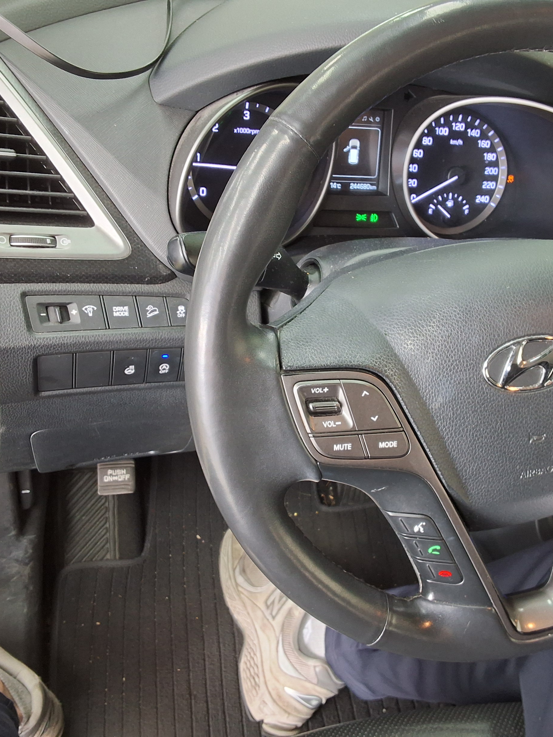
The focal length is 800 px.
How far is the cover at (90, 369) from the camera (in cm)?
53.2
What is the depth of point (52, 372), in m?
0.52
